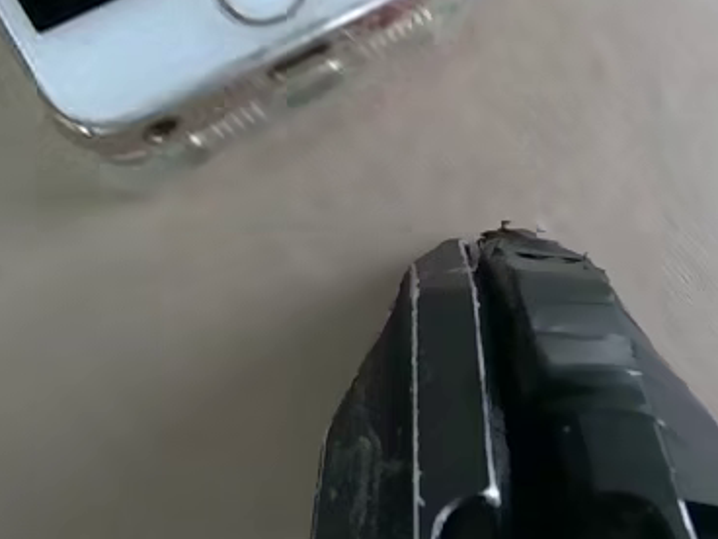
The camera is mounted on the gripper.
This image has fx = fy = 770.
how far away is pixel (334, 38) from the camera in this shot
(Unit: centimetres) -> 10.1
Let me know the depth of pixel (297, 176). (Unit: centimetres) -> 10.5
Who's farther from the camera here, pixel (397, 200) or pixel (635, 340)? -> pixel (397, 200)
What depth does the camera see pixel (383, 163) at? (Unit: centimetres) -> 10.6
